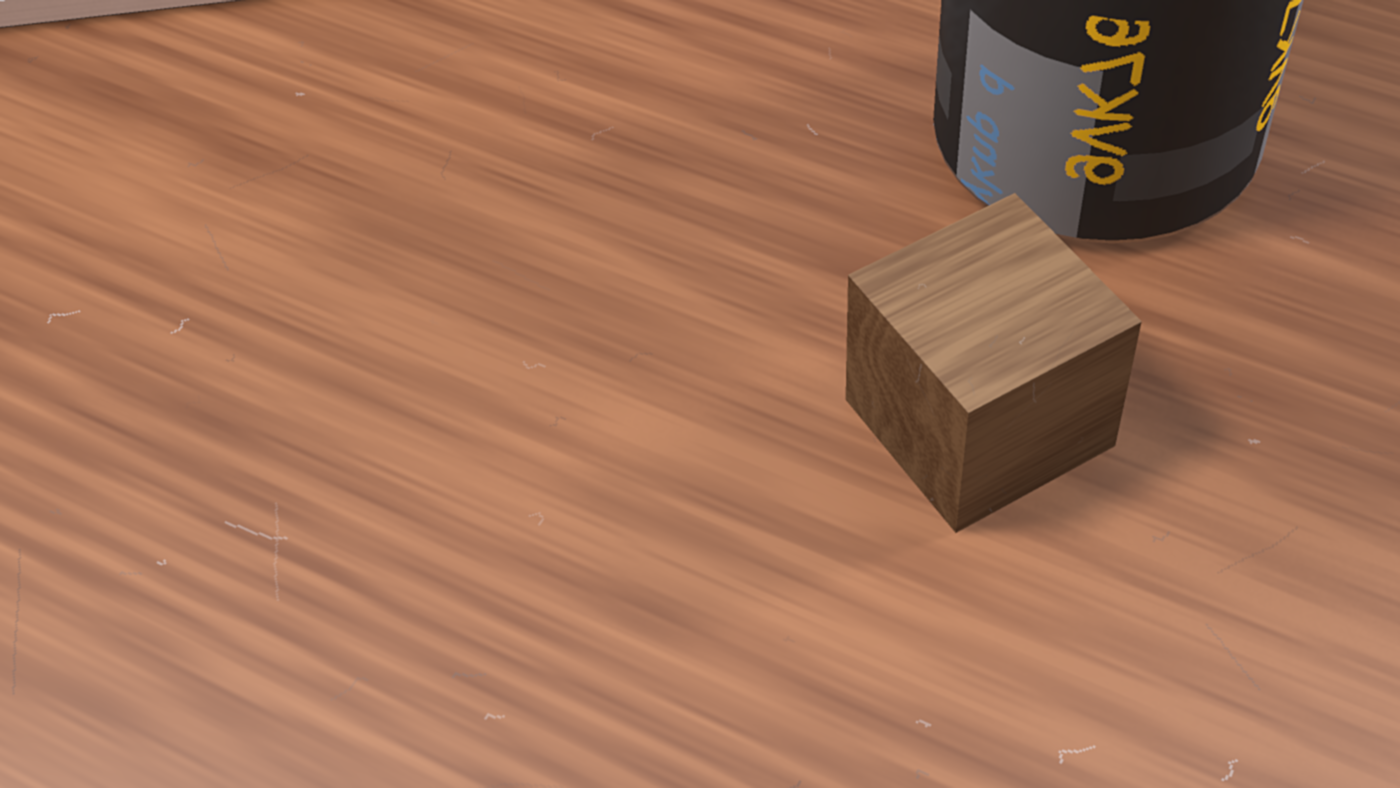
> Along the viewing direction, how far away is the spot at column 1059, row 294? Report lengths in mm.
I'd say 354 millimetres.
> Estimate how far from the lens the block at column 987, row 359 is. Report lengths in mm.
346 millimetres, roughly.
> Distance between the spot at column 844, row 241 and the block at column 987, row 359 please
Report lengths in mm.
Straight line: 79 millimetres.
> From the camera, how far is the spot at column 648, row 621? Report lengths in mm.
That's 361 millimetres.
